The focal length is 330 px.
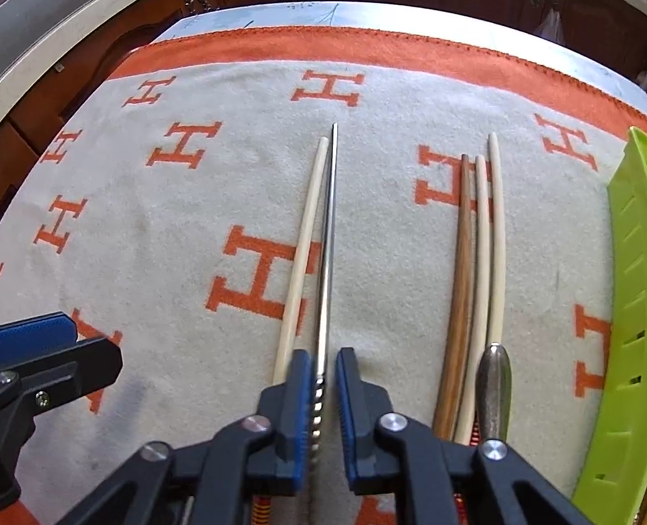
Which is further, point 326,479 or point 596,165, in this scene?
point 596,165

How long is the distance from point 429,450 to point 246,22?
1.391 ft

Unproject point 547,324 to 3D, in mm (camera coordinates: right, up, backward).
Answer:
(102, -27, -123)

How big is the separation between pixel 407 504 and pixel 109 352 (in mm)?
105

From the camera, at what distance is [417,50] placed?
9.16 inches

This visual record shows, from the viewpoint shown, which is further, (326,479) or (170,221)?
(170,221)

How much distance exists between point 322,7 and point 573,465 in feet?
1.51

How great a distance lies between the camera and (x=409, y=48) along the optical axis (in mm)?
234

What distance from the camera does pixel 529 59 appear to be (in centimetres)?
23.4

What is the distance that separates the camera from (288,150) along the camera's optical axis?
18.3 centimetres

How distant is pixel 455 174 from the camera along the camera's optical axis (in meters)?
0.17

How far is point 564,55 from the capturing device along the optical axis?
0.809 feet

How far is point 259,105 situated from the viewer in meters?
0.21

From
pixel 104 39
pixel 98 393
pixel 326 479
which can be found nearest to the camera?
pixel 326 479

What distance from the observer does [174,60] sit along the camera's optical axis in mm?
272

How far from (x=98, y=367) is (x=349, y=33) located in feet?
1.03

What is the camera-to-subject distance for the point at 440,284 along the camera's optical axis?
138 millimetres

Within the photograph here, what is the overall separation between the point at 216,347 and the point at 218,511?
90 millimetres

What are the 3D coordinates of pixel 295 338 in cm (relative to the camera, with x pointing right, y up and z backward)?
(-1.2, -3.2, -13.4)

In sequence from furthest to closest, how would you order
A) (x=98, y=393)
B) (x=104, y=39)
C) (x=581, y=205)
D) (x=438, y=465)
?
1. (x=104, y=39)
2. (x=581, y=205)
3. (x=98, y=393)
4. (x=438, y=465)

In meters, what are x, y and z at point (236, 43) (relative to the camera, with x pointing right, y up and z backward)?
(-0.086, 0.220, -0.268)

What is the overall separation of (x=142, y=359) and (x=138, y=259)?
0.184 feet

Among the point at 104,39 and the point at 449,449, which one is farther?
the point at 104,39
